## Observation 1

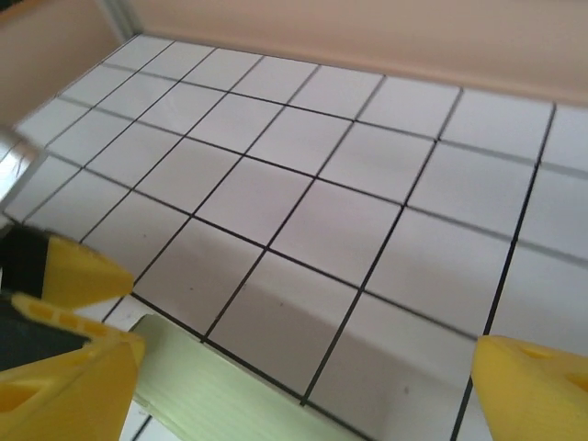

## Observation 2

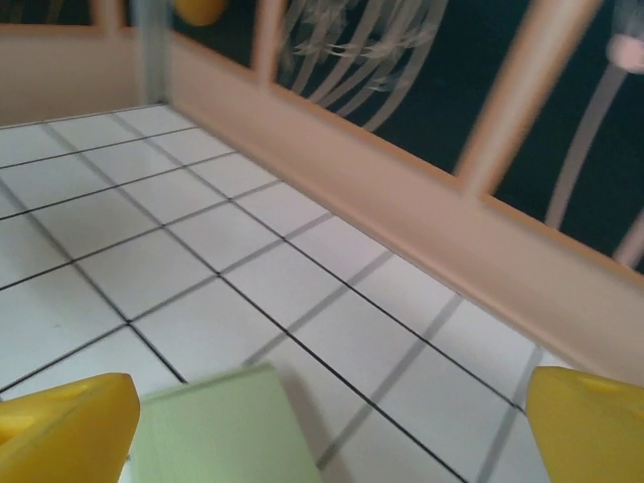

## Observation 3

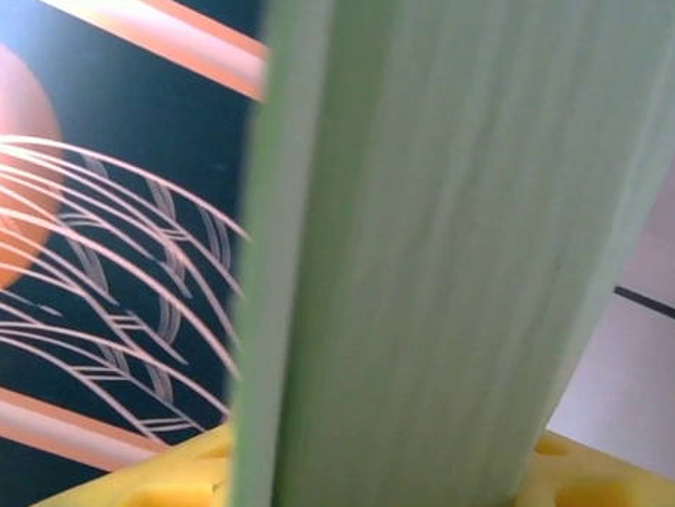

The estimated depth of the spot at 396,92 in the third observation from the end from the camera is 46.0 centimetres.
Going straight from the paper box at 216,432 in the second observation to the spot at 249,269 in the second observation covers 19.4 centimetres.
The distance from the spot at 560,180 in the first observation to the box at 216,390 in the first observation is 35.8 centimetres.
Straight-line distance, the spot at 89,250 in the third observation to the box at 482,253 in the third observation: 48.7 centimetres.
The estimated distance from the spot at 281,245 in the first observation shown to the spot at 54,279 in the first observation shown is 18.7 centimetres.
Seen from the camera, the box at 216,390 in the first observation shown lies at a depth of 18.5 centimetres.
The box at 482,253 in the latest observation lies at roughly 5.3 centimetres from the camera.
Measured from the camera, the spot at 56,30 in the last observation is 45.4 centimetres away.
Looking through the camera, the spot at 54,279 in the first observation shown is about 24.6 centimetres away.
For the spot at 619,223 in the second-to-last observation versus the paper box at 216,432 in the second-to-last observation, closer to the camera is the paper box at 216,432 in the second-to-last observation.
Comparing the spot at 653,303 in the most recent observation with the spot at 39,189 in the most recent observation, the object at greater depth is the spot at 39,189 in the most recent observation.
